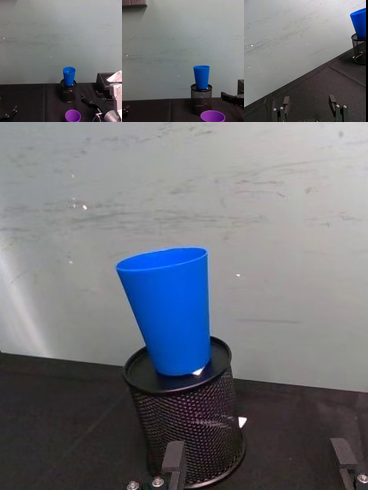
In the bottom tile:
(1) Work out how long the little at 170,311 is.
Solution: Lengthwise, the little at 170,311 comes in at around 0.096 meters.
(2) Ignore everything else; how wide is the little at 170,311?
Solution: A grasp on the little at 170,311 requires a jaw opening of about 0.051 meters.
